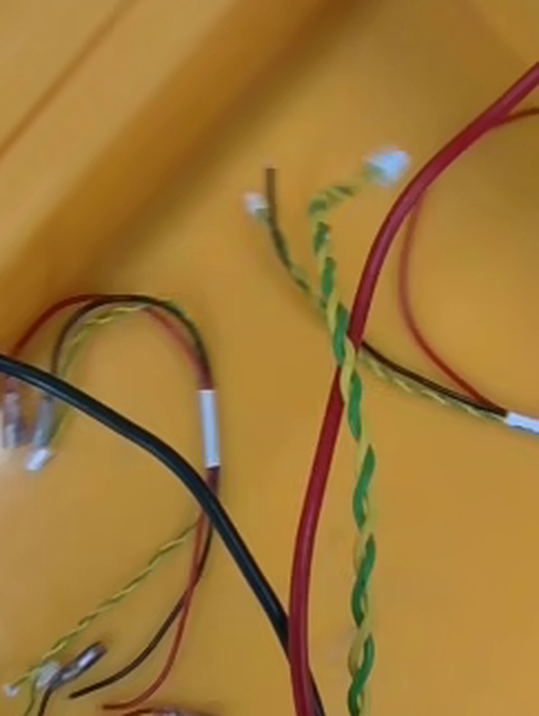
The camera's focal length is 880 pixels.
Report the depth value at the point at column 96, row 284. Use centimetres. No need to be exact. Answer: approx. 26 centimeters
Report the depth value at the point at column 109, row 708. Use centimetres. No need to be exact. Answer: approx. 29 centimeters
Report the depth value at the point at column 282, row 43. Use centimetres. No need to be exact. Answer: approx. 24 centimeters
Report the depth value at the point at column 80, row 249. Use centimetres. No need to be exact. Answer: approx. 24 centimeters
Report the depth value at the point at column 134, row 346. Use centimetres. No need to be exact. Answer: approx. 27 centimeters
